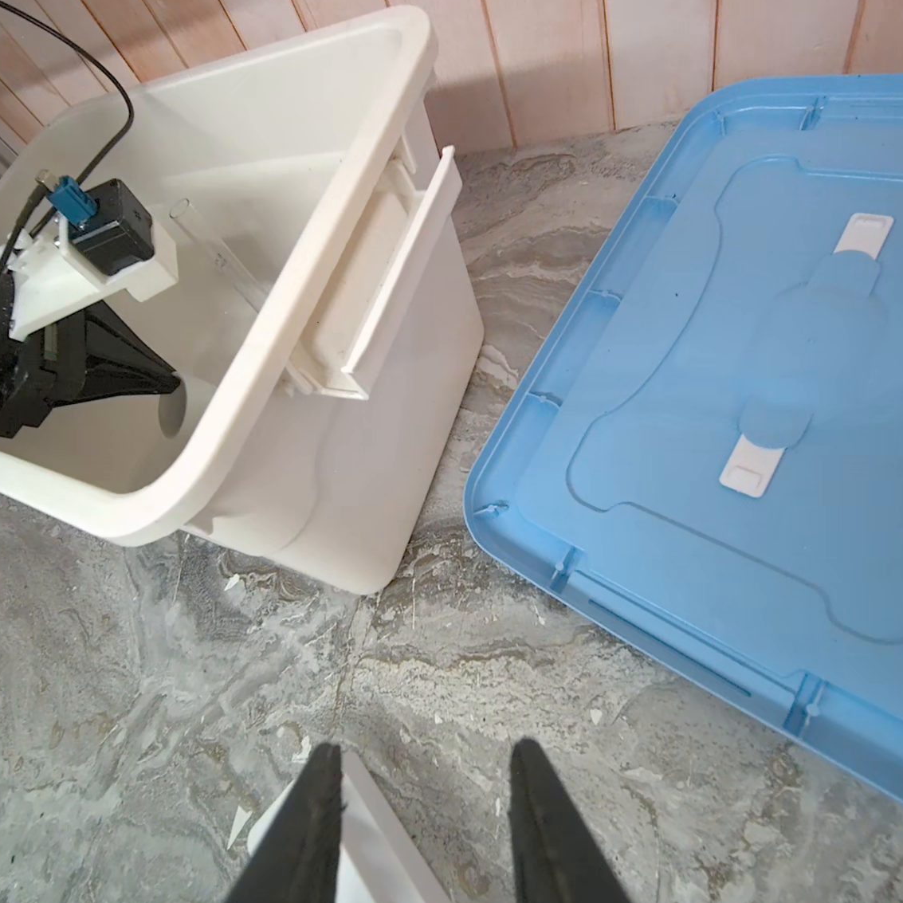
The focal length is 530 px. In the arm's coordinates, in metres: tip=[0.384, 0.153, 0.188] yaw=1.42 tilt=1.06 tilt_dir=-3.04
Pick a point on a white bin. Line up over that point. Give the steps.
White bin: at (288, 133)
Going straight down, the gripper lands at: (576, 788)
Error right in the image ≈ -0.093 m
Error up in the image ≈ 0.304 m
Image right, in the arm's axes = (cos(yaw), sin(yaw)) = (cos(1.42), sin(1.42)) = (0.150, 0.989)
Image up, in the arm's axes = (-sin(yaw), cos(yaw)) = (-0.989, 0.150)
Move = error right × image right + error up × image up = -0.093 × (0.150, 0.989) + 0.304 × (-0.989, 0.150) = (-0.315, -0.046) m
Goal = tip + move = (0.384, 0.153) + (-0.315, -0.046) = (0.069, 0.107) m
Length of the move = √((-0.315)² + (-0.046)²) = 0.318 m
Lined up already (within 0.02 m)? 0.318 ≥ 0.02, so no
